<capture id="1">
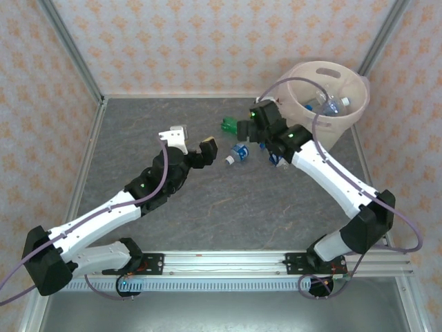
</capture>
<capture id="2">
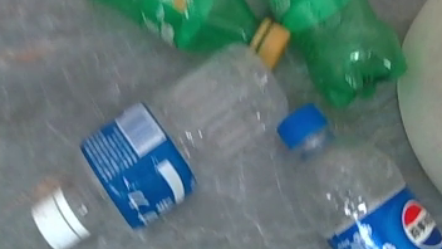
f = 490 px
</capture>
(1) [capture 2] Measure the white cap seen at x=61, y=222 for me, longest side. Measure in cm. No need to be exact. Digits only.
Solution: 3
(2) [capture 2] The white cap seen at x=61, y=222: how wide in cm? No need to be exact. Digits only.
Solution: 2
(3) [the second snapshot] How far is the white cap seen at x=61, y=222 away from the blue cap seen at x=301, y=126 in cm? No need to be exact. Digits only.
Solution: 15
